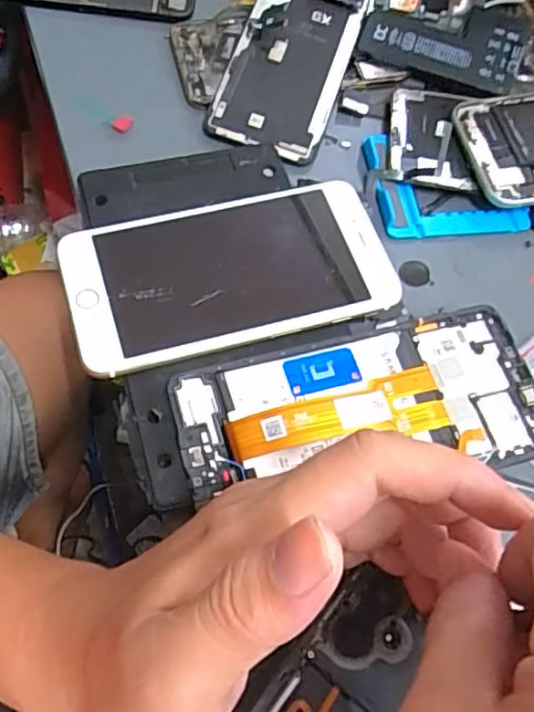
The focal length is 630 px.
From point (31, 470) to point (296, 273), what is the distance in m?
0.346

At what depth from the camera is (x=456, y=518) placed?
0.219 metres

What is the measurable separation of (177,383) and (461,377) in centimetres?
13.1

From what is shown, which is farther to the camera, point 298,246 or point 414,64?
point 414,64

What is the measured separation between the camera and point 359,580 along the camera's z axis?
25.3 cm

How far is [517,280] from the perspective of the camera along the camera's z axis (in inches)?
13.85

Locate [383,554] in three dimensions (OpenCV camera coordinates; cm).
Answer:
(4.3, 7.4, 24.5)

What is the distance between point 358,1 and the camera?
398mm

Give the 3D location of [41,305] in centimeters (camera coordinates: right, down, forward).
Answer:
(-19.8, -4.4, 53.4)

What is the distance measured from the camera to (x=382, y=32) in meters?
0.392

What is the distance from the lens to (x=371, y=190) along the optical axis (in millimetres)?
359

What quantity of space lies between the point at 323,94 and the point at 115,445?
570 mm

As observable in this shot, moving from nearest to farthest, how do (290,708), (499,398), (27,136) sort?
(290,708) → (499,398) → (27,136)

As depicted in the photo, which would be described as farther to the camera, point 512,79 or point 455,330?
point 512,79

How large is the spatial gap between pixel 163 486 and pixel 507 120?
11.16 inches

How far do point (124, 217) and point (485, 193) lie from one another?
19.7cm

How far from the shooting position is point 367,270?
314 millimetres

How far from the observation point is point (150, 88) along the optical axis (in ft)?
1.209

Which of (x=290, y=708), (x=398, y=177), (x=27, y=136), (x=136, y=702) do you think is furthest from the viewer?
(x=27, y=136)

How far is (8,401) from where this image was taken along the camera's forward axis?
49.2 centimetres

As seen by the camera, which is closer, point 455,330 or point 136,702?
point 136,702

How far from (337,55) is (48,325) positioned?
1.031 feet

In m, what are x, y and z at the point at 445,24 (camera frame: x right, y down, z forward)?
(0.110, -0.208, 0.401)
